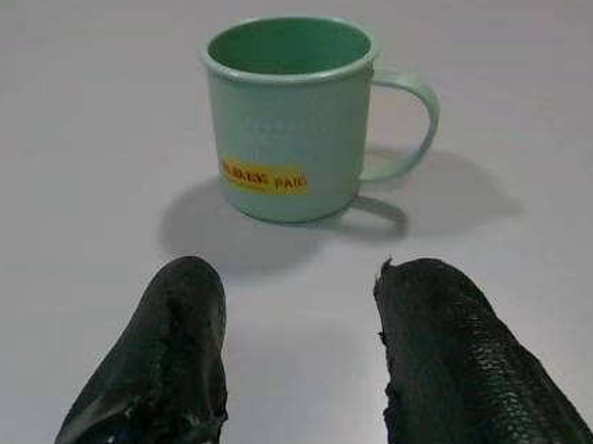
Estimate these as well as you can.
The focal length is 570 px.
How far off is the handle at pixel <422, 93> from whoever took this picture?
10.1 inches
